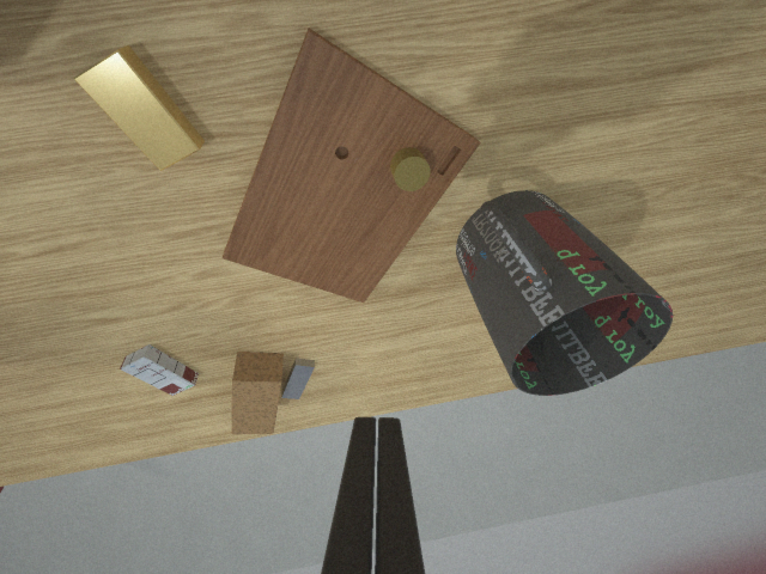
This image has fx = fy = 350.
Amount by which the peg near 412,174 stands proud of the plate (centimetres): 1.4cm
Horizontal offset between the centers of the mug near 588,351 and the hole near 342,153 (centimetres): 15.8cm
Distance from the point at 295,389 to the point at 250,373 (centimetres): 7.0cm
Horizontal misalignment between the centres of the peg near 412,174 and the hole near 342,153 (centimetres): 4.3cm
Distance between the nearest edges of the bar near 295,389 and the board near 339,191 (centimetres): 10.0cm
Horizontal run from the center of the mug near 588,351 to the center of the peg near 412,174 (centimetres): 11.8cm
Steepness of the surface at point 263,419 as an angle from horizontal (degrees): 0°
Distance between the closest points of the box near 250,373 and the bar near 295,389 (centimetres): 0.4cm
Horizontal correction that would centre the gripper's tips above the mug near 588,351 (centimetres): 14.8cm
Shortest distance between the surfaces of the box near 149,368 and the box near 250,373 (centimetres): 3.5cm
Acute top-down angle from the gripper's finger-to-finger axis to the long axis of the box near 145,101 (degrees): 65°
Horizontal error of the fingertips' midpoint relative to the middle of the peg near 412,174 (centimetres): 4.6cm
